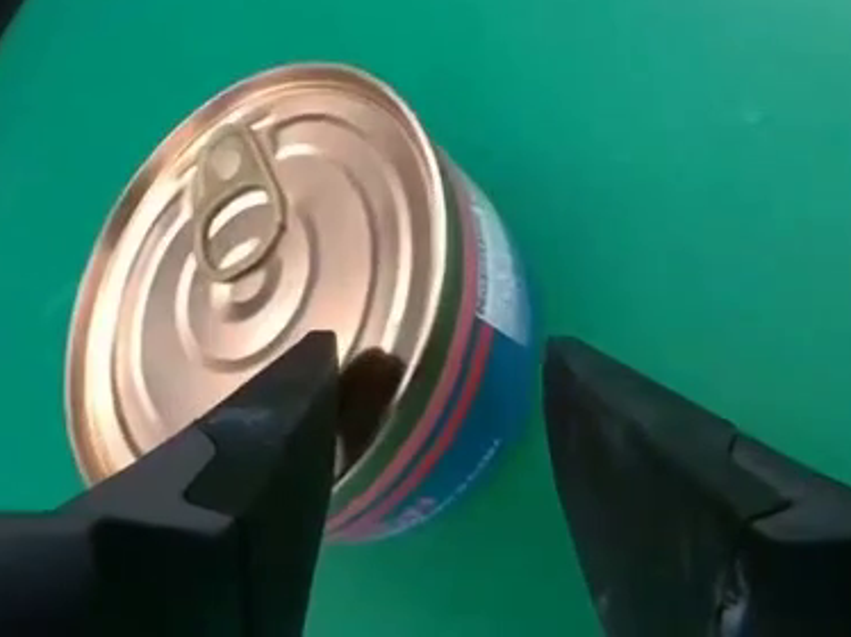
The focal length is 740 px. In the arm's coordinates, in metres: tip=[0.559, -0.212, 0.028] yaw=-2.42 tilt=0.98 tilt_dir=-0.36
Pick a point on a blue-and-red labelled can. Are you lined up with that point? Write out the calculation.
Blue-and-red labelled can: pixel (296, 226)
Where the gripper would land, going straight down: (449, 362)
Gap right in the image ≈ -0.022 m
Gap up in the image ≈ 0.025 m
Image right, in the arm's axes = (cos(yaw), sin(yaw)) = (cos(-2.42), sin(-2.42)) = (-0.751, -0.661)
Image up, in the arm's axes = (-sin(yaw), cos(yaw)) = (0.661, -0.751)
Move = gap right * image right + gap up * image up = -0.022 * (-0.751, -0.661) + 0.025 * (0.661, -0.751) = (0.033, -0.004) m
New position = tip + move = (0.559, -0.212) + (0.033, -0.004) = (0.592, -0.216) m
Length of the move = sqrt(0.033^2 + (-0.004)^2) = 0.033 m
Lined up (within 0.02 m)? 0.033 >= 0.02, so no
